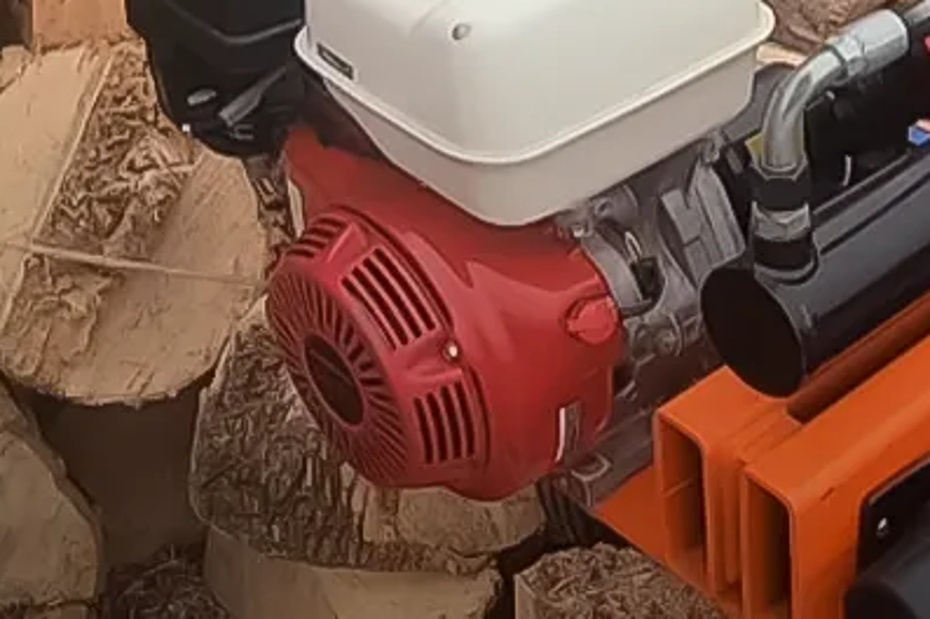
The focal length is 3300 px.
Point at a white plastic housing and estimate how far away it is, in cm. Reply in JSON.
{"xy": [535, 38], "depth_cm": 231.2}
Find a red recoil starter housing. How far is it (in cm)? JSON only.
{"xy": [436, 331], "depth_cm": 241.3}
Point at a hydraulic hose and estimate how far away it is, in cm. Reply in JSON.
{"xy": [921, 24], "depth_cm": 232.8}
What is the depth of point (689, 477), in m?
2.487
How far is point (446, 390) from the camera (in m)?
2.419
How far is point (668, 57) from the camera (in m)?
2.379
